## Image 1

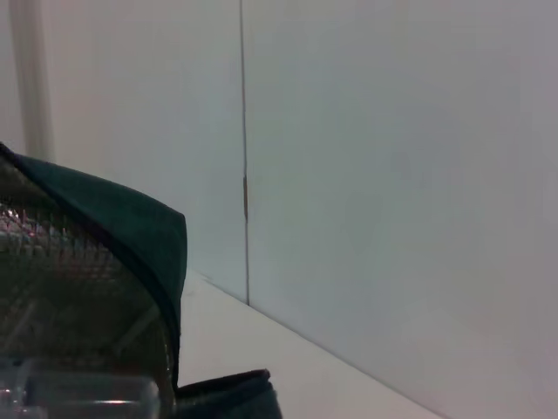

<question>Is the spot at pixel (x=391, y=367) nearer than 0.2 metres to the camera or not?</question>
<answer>No.</answer>
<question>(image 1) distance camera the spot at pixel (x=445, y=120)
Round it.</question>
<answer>Roughly 0.34 metres.</answer>
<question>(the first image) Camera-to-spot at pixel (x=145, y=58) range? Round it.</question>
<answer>Roughly 0.68 metres.</answer>
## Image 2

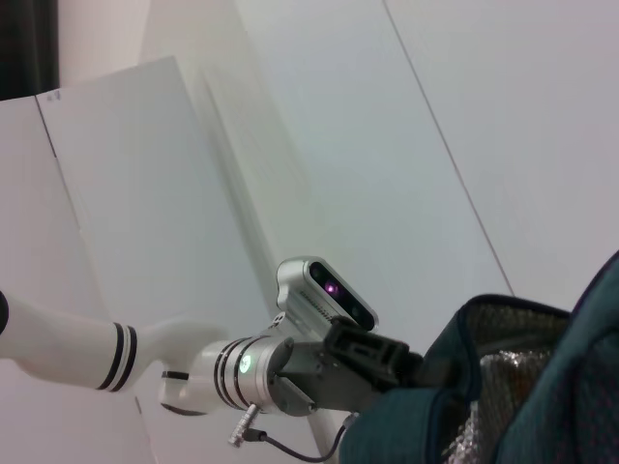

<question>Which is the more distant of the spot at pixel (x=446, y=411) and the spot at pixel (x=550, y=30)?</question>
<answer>The spot at pixel (x=550, y=30).</answer>
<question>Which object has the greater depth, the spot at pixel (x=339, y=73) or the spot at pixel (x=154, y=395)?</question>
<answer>The spot at pixel (x=154, y=395), I'd say.</answer>
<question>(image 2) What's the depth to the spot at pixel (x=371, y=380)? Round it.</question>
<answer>Depth: 0.34 metres.</answer>
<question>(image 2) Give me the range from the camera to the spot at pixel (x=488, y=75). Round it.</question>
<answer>That's 0.65 metres.</answer>
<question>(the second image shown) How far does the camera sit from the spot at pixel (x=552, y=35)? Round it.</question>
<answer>I'd say 0.56 metres.</answer>
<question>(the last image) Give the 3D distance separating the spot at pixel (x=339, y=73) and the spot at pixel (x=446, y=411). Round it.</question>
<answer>Somewhere around 0.72 metres.</answer>
